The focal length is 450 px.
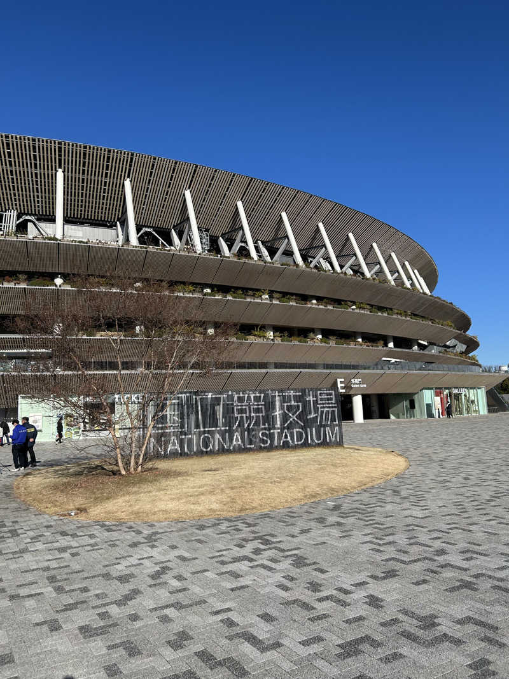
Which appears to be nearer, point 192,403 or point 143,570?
point 143,570

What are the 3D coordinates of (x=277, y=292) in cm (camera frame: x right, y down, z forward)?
(202, -422, 4066)

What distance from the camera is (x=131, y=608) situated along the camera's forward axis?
479 cm

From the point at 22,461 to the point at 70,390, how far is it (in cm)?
586

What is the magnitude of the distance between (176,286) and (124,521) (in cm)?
2563

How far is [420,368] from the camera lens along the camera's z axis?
43375 millimetres

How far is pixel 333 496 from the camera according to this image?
412 inches

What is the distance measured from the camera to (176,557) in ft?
21.1

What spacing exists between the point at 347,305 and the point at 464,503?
32541 mm

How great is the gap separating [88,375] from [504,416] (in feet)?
149

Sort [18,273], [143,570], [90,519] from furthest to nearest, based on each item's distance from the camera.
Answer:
[18,273]
[90,519]
[143,570]

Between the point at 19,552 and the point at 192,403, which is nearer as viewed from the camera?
the point at 19,552

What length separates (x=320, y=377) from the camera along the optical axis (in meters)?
37.9

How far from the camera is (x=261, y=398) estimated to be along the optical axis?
19172 mm

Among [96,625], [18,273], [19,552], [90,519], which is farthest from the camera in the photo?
[18,273]

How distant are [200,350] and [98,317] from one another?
3.56 metres

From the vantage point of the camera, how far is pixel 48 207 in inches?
1441

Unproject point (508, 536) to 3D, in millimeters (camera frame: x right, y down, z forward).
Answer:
(3768, 2915, 6727)

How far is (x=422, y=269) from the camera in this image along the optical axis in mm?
61875

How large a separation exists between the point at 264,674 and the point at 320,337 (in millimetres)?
35442

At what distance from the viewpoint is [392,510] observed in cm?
866

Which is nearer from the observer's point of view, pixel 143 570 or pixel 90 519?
pixel 143 570

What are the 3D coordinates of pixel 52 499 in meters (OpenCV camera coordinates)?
(-4.80, 3.81, 10.79)
